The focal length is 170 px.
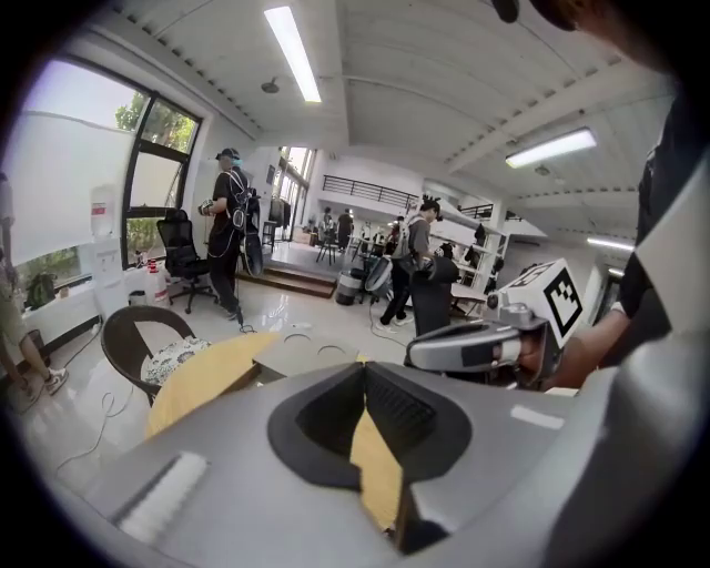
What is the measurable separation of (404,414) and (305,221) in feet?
24.322

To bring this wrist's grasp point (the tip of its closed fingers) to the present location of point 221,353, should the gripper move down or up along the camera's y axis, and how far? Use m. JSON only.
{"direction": "down", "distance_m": 0.152}

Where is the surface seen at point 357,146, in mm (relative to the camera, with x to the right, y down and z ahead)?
(13, -2478, 2568)

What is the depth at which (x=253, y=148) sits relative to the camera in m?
2.507

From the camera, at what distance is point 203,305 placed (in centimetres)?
159.5

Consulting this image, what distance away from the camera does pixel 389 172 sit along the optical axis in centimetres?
640.7

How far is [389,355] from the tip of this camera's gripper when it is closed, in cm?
174.0

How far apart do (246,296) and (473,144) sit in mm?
3976

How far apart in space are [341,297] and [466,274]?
365.5 centimetres

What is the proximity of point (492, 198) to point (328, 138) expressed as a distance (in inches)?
132.35

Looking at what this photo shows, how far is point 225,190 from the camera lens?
4.008 feet

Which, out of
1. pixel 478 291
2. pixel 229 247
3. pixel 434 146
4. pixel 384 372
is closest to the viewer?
pixel 384 372

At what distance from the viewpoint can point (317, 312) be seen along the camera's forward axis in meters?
2.217

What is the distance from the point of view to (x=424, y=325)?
0.933 m

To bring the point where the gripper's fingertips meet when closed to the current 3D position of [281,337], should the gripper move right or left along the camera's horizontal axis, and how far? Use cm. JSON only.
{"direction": "left", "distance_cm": 23.2}

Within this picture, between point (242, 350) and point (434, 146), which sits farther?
point (434, 146)

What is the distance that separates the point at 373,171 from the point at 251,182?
5.542 meters

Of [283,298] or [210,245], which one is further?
[283,298]

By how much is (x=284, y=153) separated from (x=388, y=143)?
11.391 ft

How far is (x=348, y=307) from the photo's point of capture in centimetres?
255.0

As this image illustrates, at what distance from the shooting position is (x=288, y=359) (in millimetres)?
387

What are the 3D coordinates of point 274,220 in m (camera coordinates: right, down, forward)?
(-2.201, -1.663, 4.056)

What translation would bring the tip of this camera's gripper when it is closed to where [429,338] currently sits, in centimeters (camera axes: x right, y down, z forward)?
(6.8, 0.6, 5.1)

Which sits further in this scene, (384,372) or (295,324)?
(295,324)

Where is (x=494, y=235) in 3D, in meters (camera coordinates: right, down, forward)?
(2.866, -0.976, 2.858)

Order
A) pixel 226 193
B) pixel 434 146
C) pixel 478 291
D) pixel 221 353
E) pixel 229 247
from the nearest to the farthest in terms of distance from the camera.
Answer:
pixel 221 353, pixel 226 193, pixel 229 247, pixel 434 146, pixel 478 291

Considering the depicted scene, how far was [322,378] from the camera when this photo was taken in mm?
81
